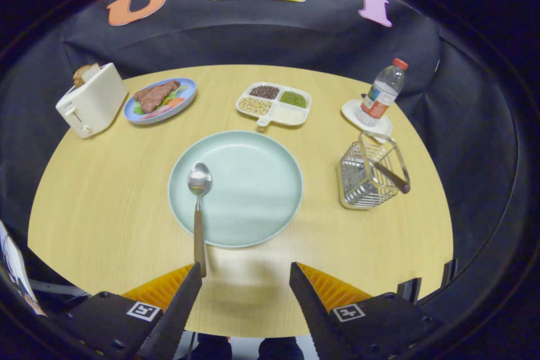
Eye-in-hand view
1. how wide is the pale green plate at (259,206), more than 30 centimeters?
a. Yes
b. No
b
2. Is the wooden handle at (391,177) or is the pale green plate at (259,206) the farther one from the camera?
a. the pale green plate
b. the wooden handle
a
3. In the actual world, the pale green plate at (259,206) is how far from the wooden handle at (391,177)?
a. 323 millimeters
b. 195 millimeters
b
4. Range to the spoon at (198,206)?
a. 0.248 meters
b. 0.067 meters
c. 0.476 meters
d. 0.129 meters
a
